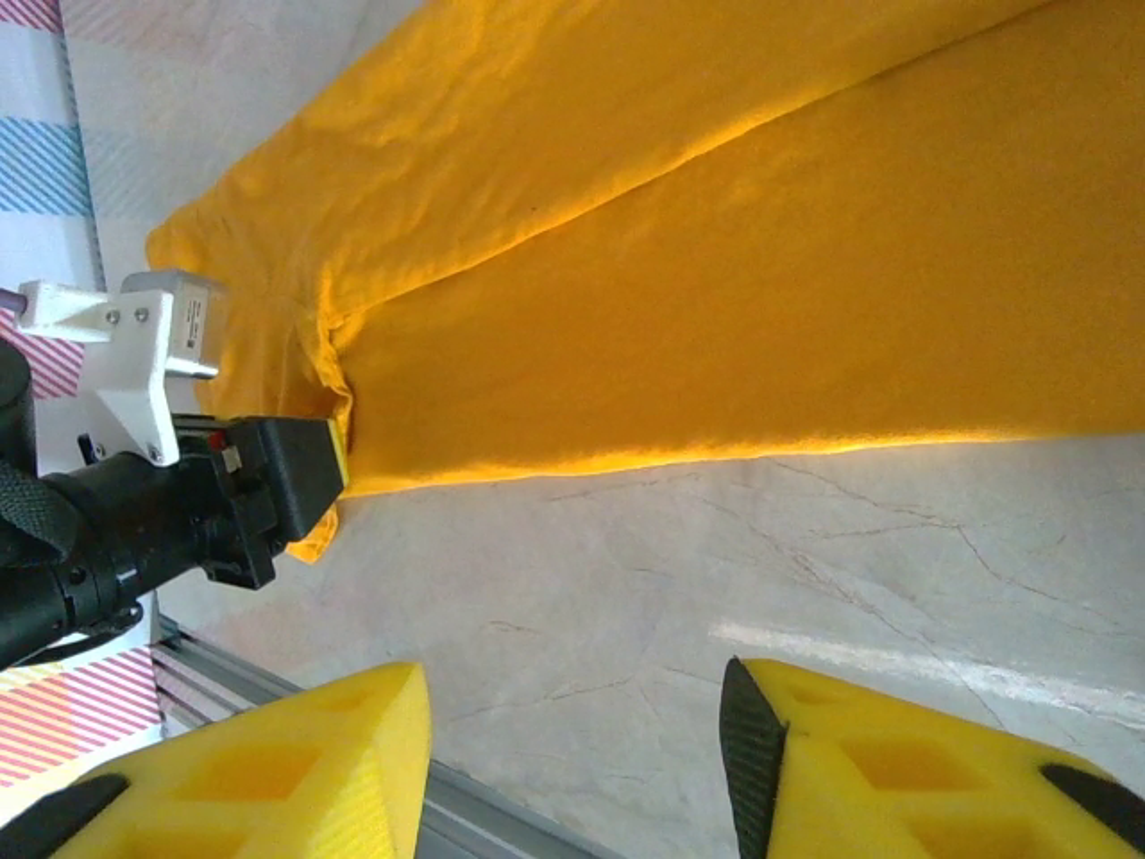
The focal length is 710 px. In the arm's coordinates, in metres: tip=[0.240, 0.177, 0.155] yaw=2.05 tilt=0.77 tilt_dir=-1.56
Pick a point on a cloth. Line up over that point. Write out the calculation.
Cloth: pixel (621, 233)
Going straight down, the gripper lands at: (906, 497)
Error right in the image: about -0.097 m
Error up in the image: about 0.083 m
Image right, in the arm's axes = (cos(yaw), sin(yaw)) = (cos(2.05), sin(2.05)) = (-0.461, 0.887)
Image up, in the arm's axes = (-sin(yaw), cos(yaw)) = (-0.887, -0.461)
Move = error right * image right + error up * image up = -0.097 * (-0.461, 0.887) + 0.083 * (-0.887, -0.461) = (-0.029, -0.124) m
Target = tip + move = (0.240, 0.177) + (-0.029, -0.124) = (0.211, 0.053) m
Distance to move = sqrt((-0.029)^2 + (-0.124)^2) = 0.127 m
Lined up before the move (within 0.02 m)? 0.127 >= 0.02, so no
